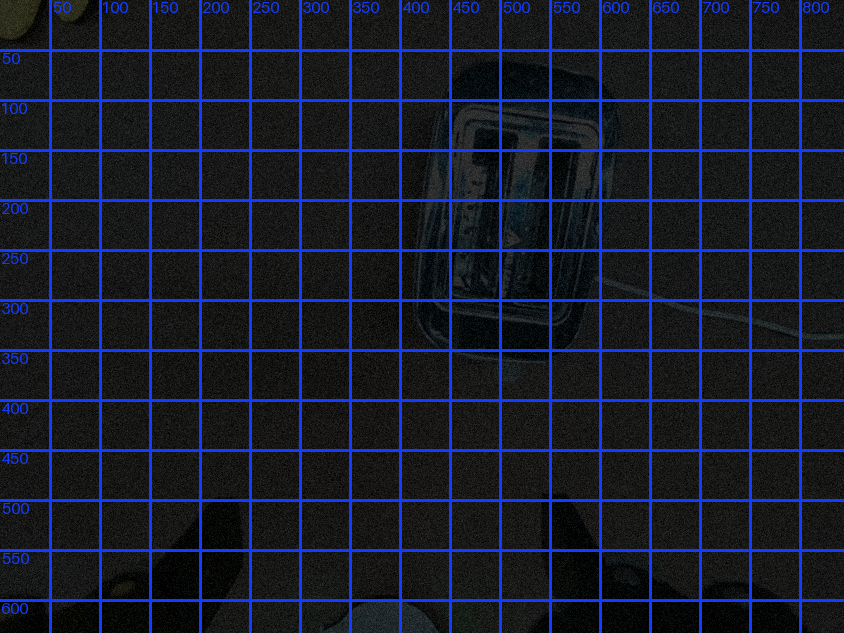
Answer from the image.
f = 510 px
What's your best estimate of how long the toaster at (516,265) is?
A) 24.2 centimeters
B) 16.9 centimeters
A
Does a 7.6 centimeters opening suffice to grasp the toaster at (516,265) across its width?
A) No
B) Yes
A
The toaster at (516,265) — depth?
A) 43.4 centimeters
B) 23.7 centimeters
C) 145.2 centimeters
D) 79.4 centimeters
A
